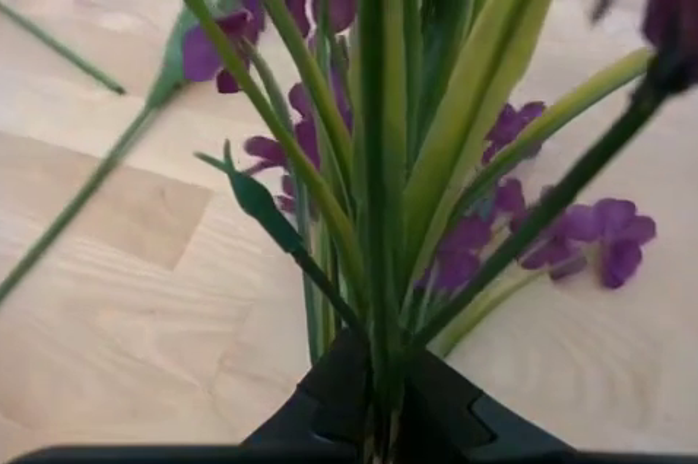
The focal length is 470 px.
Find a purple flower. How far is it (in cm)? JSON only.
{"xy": [628, 228], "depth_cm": 20.0}
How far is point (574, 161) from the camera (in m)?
0.226
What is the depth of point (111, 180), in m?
0.269
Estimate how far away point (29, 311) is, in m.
0.242
